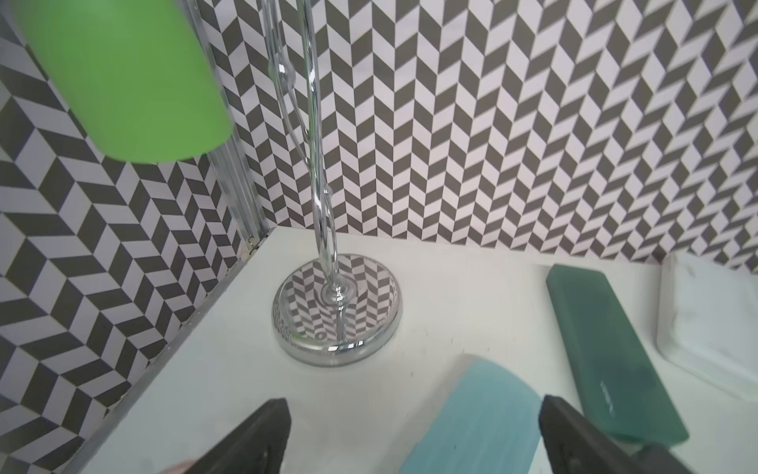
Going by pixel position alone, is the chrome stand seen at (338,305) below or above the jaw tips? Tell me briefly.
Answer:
The chrome stand seen at (338,305) appears above the jaw tips in the picture.
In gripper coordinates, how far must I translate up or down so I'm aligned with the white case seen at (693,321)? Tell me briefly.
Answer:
Shift 11.3 centimetres down.
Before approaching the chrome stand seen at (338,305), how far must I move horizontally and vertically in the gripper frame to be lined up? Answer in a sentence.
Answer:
The gripper should go 6.0 centimetres to the left and 10.2 centimetres down.
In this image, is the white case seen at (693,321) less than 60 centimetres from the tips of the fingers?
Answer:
Yes
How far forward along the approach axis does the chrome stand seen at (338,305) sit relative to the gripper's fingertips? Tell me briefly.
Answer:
17.5 centimetres more.
